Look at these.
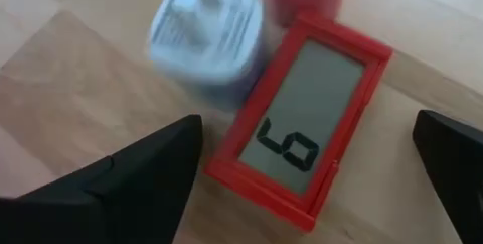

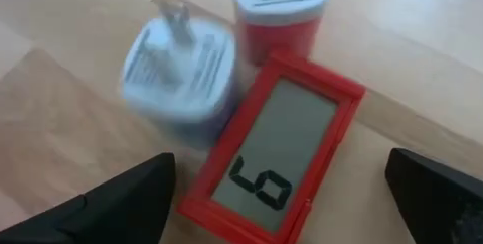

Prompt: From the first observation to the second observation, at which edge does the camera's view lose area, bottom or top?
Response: bottom

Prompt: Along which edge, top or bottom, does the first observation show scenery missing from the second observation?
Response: bottom

